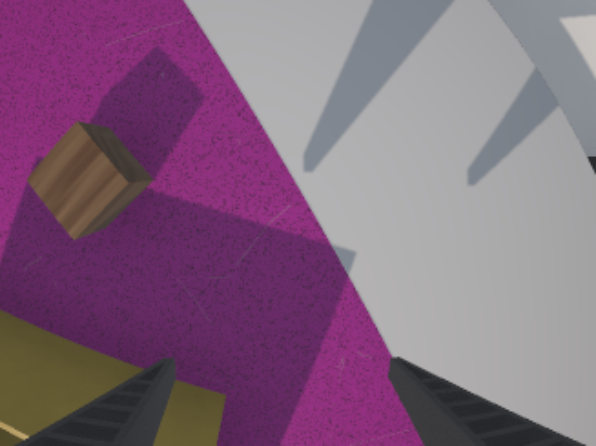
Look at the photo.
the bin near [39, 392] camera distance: 147 millimetres
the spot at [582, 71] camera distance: 314 millimetres
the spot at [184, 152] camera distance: 191 millimetres
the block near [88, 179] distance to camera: 153 millimetres
